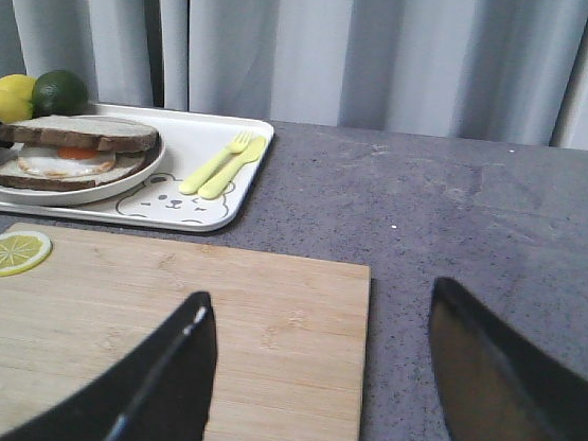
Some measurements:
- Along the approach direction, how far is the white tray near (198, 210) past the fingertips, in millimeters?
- Roughly 397 millimeters
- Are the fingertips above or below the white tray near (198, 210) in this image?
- Below
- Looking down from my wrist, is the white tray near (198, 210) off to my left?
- Yes
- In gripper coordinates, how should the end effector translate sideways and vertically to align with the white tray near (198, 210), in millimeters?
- Left by 128 millimeters; down by 147 millimeters
